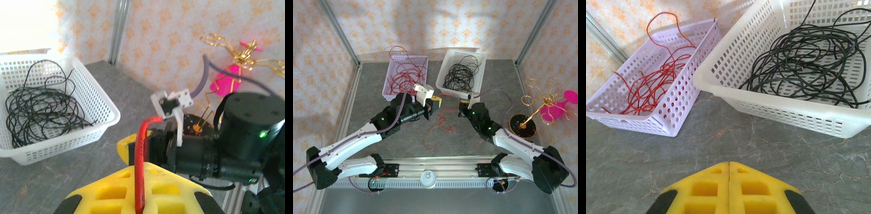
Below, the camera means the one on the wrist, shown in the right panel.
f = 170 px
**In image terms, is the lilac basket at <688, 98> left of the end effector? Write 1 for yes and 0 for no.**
1

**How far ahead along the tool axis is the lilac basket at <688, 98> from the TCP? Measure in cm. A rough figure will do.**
28

